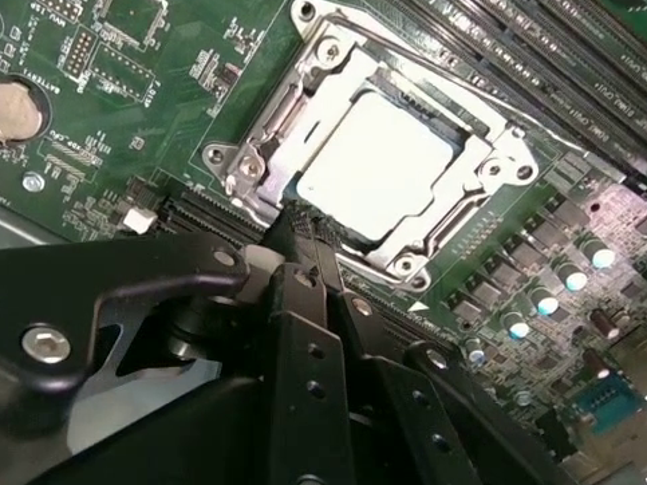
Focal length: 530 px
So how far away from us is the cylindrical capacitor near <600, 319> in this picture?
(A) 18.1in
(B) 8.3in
(B) 8.3in
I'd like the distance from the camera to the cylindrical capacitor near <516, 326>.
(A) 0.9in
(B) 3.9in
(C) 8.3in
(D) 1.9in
(C) 8.3in
